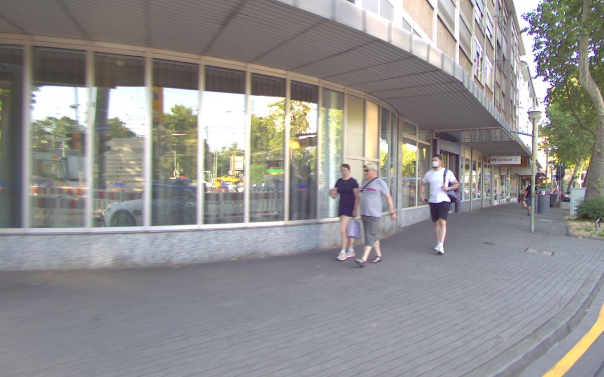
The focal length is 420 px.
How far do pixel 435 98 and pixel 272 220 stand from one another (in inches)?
188

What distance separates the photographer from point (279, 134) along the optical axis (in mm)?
7448

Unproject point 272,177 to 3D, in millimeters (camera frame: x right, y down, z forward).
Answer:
(-503, -182, 7374)

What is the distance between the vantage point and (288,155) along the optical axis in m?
7.19

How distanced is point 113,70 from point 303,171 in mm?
3440

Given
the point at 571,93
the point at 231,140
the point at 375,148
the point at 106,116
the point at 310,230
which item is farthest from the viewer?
the point at 571,93

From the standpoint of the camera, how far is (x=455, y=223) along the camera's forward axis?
42.2 ft

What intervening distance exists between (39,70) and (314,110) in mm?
4207

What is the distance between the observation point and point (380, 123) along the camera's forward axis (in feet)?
29.7

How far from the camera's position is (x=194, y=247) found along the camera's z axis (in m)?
6.44

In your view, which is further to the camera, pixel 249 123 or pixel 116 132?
pixel 249 123

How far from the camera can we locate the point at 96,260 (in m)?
6.00

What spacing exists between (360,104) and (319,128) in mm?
1108

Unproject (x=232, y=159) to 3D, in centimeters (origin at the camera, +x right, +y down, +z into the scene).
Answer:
(-113, -46, 708)

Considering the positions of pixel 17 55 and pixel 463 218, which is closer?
pixel 17 55

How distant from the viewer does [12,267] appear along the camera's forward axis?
5.85 m

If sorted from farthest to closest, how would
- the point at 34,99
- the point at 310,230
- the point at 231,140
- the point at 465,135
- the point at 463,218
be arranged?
1. the point at 465,135
2. the point at 463,218
3. the point at 310,230
4. the point at 231,140
5. the point at 34,99

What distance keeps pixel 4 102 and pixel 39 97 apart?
0.44 meters

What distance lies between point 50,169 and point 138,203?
125 centimetres

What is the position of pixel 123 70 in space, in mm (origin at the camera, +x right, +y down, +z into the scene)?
(-2612, -1678, 6409)

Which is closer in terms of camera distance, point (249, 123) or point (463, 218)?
point (249, 123)

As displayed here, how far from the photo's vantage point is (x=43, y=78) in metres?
6.19

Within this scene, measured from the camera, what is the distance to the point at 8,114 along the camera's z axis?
6113mm
